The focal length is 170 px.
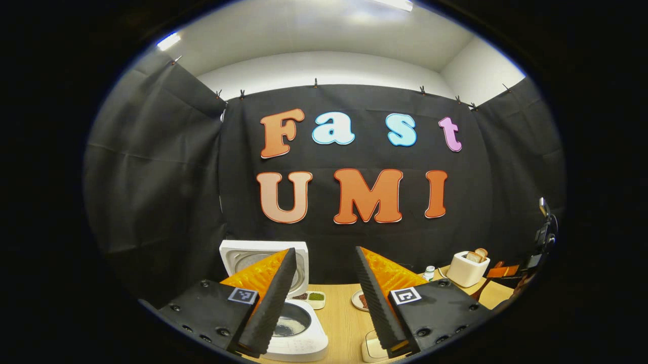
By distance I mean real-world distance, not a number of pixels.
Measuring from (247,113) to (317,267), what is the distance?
1.187m

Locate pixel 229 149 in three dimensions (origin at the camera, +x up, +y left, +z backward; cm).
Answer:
(24.5, 61.6, -89.3)

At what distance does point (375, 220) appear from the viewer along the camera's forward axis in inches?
31.07

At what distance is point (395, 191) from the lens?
0.795 m

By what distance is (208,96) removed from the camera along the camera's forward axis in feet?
2.236

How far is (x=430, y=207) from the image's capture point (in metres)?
0.760

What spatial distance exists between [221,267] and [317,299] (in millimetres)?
655

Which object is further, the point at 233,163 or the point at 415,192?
the point at 233,163

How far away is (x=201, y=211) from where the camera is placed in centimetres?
68.8

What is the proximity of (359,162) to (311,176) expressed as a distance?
27.4cm

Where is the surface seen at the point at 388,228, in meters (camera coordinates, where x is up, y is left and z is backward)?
(-0.271, -0.332, -0.775)

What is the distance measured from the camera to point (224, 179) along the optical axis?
882 mm

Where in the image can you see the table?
[344,323]

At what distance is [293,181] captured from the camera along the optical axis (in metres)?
0.868

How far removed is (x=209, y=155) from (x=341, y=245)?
96.7 centimetres

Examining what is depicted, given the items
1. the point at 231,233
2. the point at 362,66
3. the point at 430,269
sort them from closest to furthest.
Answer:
the point at 430,269, the point at 231,233, the point at 362,66

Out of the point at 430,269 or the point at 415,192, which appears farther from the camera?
the point at 415,192

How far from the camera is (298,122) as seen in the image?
0.916 m
